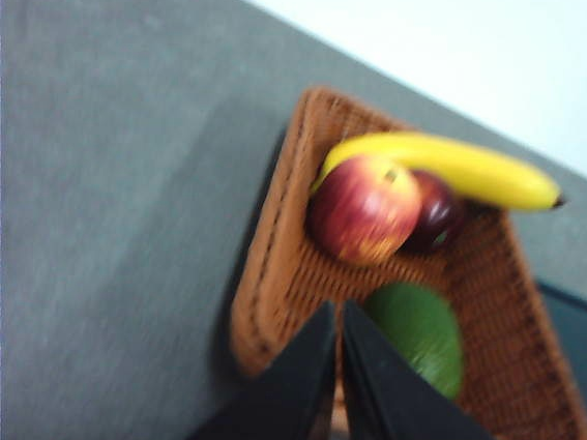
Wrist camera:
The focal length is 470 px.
pointing at the avocado: required horizontal and vertical move
Measure in cm. Answer: Right 4.1 cm / down 7.6 cm.
Lateral offset direction of the basket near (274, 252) relative to the TCP: left or right? Answer: Left.
Determine if the end effector, advanced 20 cm along its pointing direction, would still be short of the avocado. Reply YES or NO. Answer: NO.
Is the gap between the fingertips and the red apple smaller than 8.5 cm? Reply YES or NO. Answer: NO.
